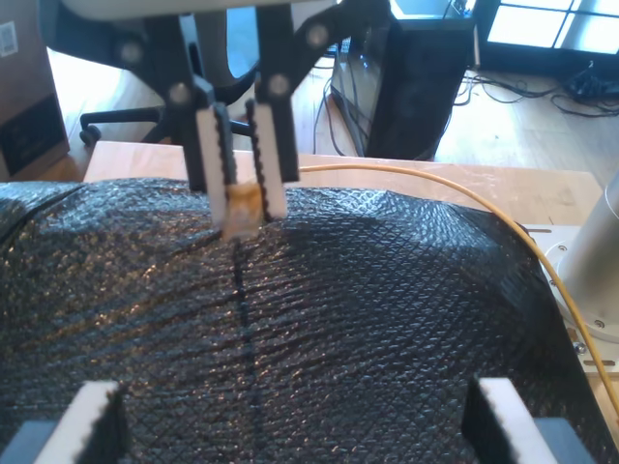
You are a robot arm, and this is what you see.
Prompt: How far off is the surface at (379,81) from the surface at (536,26)?
Response: 1.1 m.

Prompt: Where along the depth axis is the surface at (49,157), counting from the camera?
Response: 1.6 m.

Prompt: Could you estimate how far the surface at (176,442) is from the camera?
Response: 0.4 m.

Prompt: Which one's further back, the surface at (536,26) or the surface at (379,81)?
Response: The surface at (536,26).

